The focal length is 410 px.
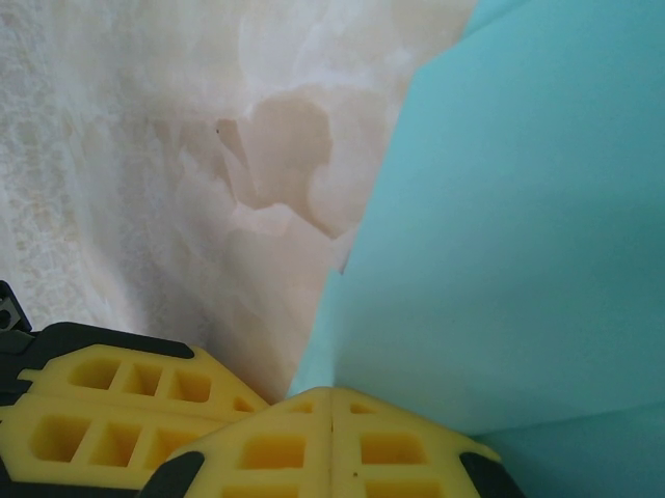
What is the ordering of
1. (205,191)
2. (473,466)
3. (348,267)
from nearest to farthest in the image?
1. (473,466)
2. (348,267)
3. (205,191)

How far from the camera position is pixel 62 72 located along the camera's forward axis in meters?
0.171

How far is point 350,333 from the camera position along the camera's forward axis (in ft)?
0.275

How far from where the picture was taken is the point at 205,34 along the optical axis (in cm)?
9.7

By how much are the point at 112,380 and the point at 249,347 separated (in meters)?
0.035

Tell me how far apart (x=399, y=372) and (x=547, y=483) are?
0.092 ft

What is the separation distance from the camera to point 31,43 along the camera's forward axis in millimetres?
192

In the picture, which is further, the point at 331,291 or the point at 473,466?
the point at 331,291

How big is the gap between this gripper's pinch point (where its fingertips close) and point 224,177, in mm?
62

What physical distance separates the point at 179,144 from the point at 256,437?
84mm

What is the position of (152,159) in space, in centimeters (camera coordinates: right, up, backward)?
(-5.8, 3.0, -13.1)

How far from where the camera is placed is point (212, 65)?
98mm

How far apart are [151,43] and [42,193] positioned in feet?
0.585

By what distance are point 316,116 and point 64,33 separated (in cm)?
14.4

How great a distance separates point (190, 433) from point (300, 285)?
41 millimetres

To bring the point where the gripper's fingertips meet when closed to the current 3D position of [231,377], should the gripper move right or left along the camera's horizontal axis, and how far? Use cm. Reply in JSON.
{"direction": "left", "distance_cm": 2.8}

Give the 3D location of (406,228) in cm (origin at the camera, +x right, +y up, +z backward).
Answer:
(1.3, 0.4, -6.9)

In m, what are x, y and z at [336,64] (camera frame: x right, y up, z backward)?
(0.001, 0.034, -0.073)

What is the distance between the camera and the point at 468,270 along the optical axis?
2.46 inches

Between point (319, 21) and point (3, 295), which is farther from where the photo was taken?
point (3, 295)

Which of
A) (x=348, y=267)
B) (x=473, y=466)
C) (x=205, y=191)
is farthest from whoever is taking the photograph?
(x=205, y=191)

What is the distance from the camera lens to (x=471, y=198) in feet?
0.198

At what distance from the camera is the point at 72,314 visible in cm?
25.3

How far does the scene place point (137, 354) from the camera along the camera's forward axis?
108mm

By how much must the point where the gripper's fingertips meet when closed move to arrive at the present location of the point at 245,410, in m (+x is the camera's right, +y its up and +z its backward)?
(-0.023, -0.005, -0.012)

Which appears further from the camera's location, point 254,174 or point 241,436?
point 254,174

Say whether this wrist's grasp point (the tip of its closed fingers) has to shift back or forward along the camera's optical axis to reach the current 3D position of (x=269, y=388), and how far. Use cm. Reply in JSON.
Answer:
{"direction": "forward", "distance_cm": 1.8}
